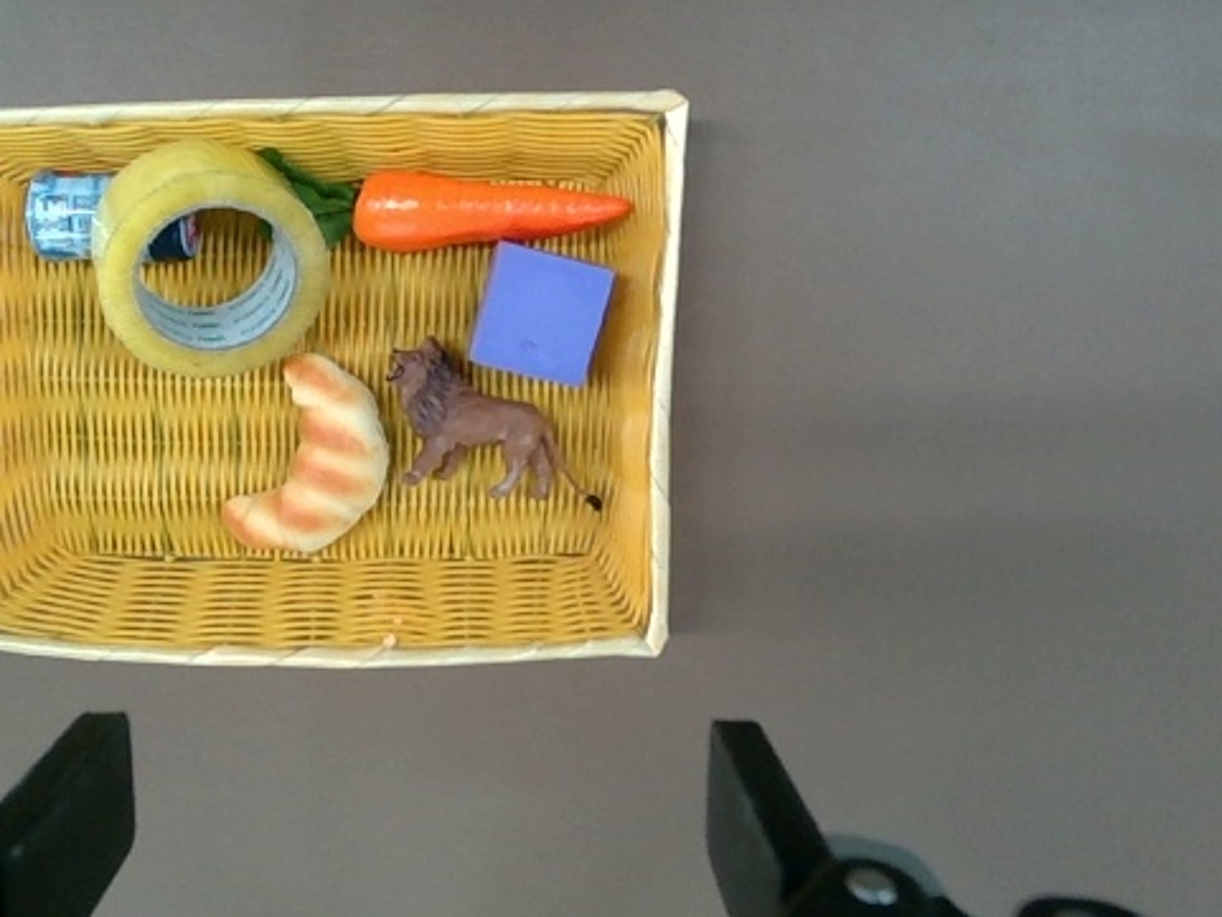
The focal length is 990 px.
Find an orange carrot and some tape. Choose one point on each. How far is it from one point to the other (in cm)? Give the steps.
Orange carrot: pixel (412, 209), depth: about 51.2 cm
Tape: pixel (247, 331), depth: about 51.4 cm
Offset in the image plane: about 10.7 cm
Depth offset = 51.4 - 51.2 = 0.2 cm
Distance = sqrt(offset in the image plane^2 + depth offset^2) = sqrt(10.7^2 + 0.2^2) = 10.7 cm
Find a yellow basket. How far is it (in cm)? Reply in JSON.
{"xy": [90, 468], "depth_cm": 57.1}
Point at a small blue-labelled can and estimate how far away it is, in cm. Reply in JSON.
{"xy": [62, 201], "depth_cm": 49.7}
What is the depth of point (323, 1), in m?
0.533
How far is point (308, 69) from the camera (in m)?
0.539
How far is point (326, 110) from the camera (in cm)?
48.1
